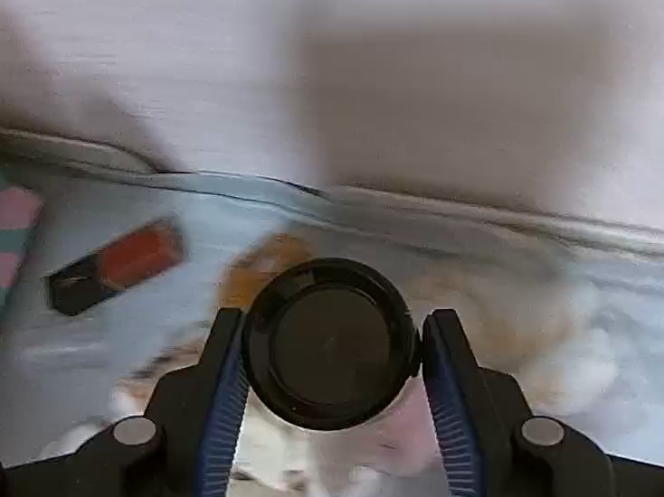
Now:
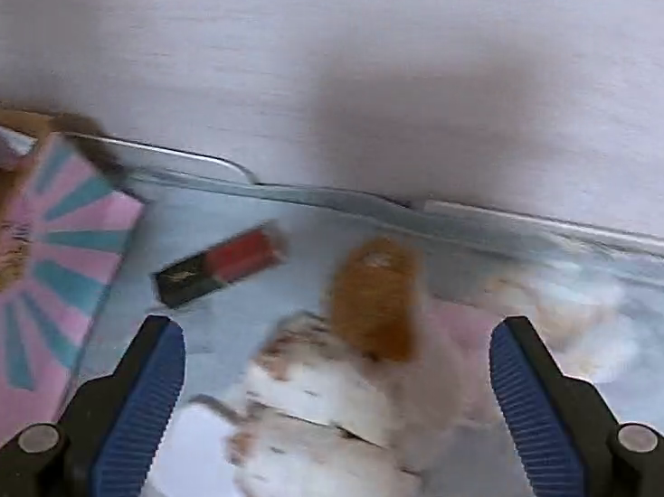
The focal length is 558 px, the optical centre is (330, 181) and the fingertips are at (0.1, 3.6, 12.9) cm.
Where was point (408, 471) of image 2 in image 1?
out of view
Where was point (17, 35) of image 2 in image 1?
out of view
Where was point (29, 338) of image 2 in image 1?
out of view
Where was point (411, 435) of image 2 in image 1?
[317, 477]
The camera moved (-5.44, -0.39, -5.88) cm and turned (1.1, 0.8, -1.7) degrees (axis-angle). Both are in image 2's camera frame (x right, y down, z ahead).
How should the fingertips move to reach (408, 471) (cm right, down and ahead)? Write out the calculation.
Match in image 1: out of view, so can't triangulate
Depth ≈ 26.6 cm
Right of the camera ≈ 4.1 cm
Down from the camera ≈ 15.4 cm
From the fingertips = (right, down, depth) - fingertips = (4.1, 15.4, 26.6) - (0.1, 3.6, 12.9) = (4.0, 11.8, 13.7) cm
Between the fingers? no
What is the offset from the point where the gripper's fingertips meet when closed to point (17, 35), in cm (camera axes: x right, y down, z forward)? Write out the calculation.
Match in image 1: out of view, so can't triangulate
Depth ≈ 27.3 cm
Right of the camera ≈ -17.8 cm
Down from the camera ≈ -8.3 cm
From the fingertips = (right, down, depth) - fingertips = (-17.8, -8.3, 27.3) - (0.1, 3.6, 12.9) = (-17.9, -11.9, 14.4) cm
Between the fingers? no
